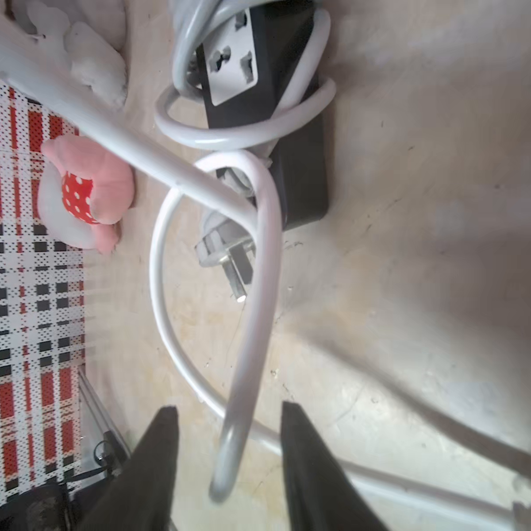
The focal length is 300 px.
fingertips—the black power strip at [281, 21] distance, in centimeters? 14.3 cm.
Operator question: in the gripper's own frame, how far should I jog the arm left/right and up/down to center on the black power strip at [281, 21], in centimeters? Right by 2.0 cm, then up by 11.5 cm.
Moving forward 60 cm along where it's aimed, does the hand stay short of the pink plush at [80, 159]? No.
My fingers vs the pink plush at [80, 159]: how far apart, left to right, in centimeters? Left by 15.5 cm.
